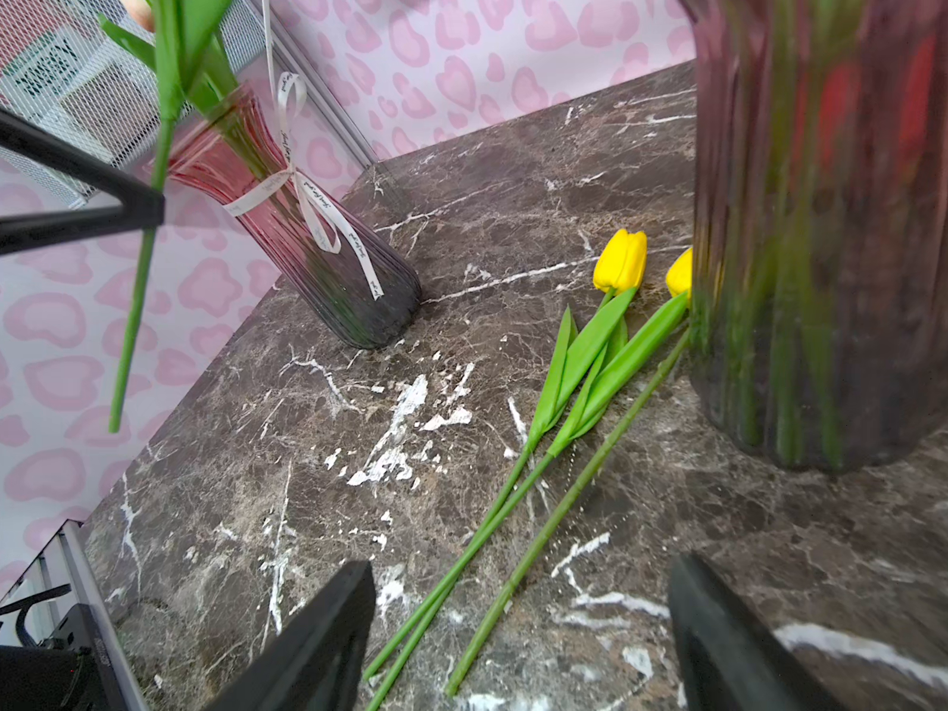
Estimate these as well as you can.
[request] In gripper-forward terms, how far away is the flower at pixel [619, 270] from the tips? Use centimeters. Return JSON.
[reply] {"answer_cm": 21}
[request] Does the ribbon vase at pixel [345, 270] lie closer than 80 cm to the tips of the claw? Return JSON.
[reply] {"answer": true}
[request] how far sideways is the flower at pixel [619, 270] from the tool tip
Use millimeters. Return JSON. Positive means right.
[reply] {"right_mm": 72}
